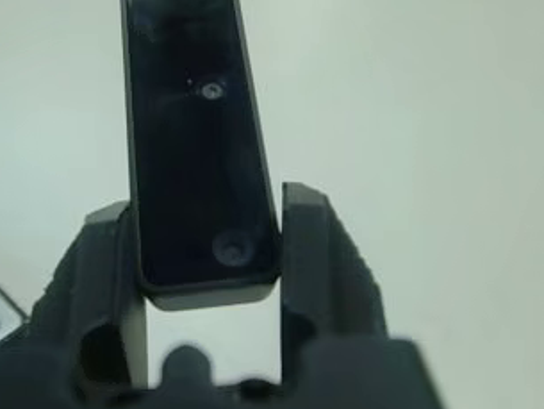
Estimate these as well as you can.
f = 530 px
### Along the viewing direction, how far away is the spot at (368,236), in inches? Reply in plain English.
The distance between the lens and the spot at (368,236) is 11.7 in.

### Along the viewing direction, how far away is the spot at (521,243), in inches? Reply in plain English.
The distance between the lens and the spot at (521,243) is 11.8 in.

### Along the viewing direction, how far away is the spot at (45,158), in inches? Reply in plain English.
The distance between the lens and the spot at (45,158) is 12.8 in.

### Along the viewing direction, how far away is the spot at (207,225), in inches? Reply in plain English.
The distance between the lens and the spot at (207,225) is 4.0 in.

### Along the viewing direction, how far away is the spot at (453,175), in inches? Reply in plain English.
The distance between the lens and the spot at (453,175) is 13.1 in.

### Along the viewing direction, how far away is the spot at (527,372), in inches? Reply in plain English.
The distance between the lens and the spot at (527,372) is 9.8 in.

